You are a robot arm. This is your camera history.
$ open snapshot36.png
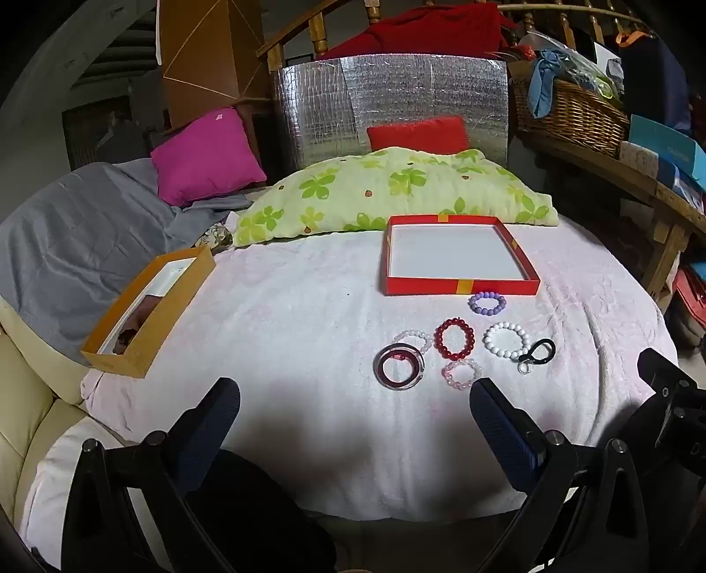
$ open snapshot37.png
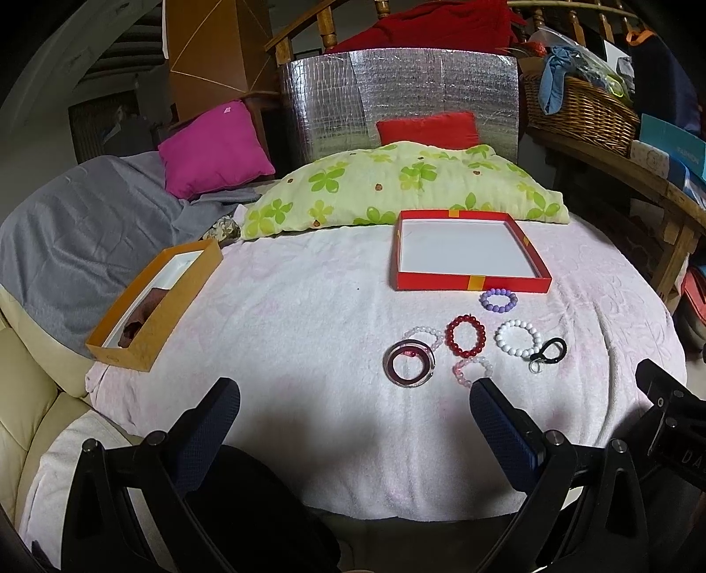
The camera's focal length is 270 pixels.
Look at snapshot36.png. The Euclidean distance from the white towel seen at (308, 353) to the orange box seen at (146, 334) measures 0.306 meters.
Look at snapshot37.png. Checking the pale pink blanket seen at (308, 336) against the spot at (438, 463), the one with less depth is the spot at (438, 463).
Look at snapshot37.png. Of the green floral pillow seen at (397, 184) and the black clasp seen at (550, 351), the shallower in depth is the black clasp.
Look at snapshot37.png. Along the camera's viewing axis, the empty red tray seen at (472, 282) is 0.390 meters out.
